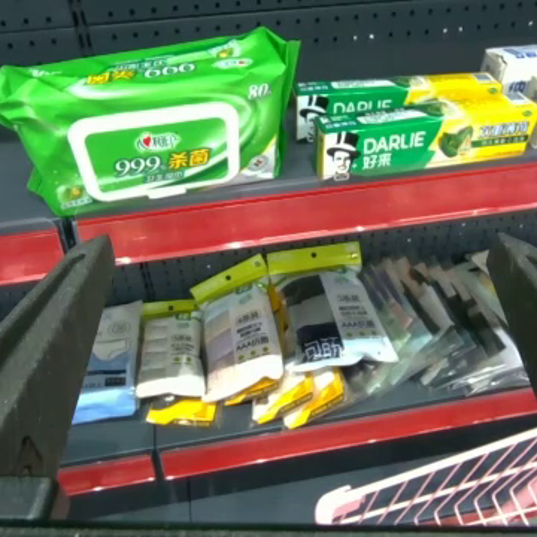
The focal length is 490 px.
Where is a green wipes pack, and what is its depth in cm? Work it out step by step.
Location: (151, 111)
Edge pixels: (22, 143), (286, 103)
Span in the image = √((286 - 22)² + (143 - 103)²) = 267 px
Physical span ≈ 19.0 cm
Depth = focal length × physical span / span in the image = 490 × 19.0 / 267 = 34.9 cm
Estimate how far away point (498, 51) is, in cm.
45.7
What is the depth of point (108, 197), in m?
0.381
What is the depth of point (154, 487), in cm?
83.8
